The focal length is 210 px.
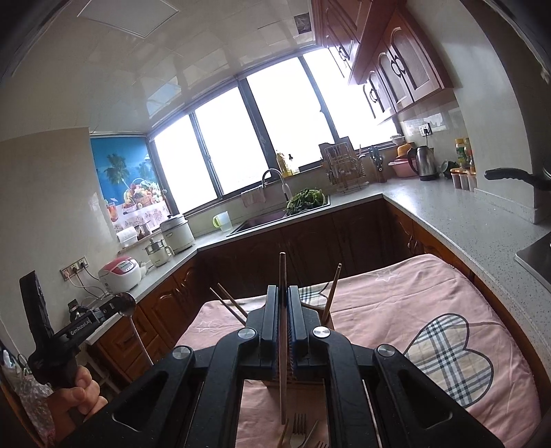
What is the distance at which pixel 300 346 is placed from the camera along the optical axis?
0.245ft

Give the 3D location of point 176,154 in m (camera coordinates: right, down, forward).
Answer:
(-1.231, -0.974, 2.165)

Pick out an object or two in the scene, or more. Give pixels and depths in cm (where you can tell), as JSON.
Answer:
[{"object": "pink cloth", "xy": [413, 303], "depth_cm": 38.5}, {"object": "spoon bowl", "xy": [126, 304], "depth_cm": 22.9}, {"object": "single brown chopstick", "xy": [282, 272]}]

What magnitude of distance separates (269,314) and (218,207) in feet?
6.864

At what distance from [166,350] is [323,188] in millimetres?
1708

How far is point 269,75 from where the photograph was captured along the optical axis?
1.703 m

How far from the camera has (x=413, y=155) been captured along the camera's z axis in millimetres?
1131

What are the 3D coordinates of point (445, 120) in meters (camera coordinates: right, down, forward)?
(1.008, -0.708, 0.850)

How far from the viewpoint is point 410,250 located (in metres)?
0.859

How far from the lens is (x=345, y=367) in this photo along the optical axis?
2.30 inches

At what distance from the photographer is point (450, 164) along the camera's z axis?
0.897m

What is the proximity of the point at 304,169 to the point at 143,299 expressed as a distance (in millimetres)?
1651

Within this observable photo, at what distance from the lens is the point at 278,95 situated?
176.6cm

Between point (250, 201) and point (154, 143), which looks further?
point (154, 143)

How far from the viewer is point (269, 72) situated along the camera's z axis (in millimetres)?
1689

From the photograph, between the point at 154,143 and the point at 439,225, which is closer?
the point at 439,225

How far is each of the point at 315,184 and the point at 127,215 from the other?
182.1cm

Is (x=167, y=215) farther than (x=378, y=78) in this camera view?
Yes
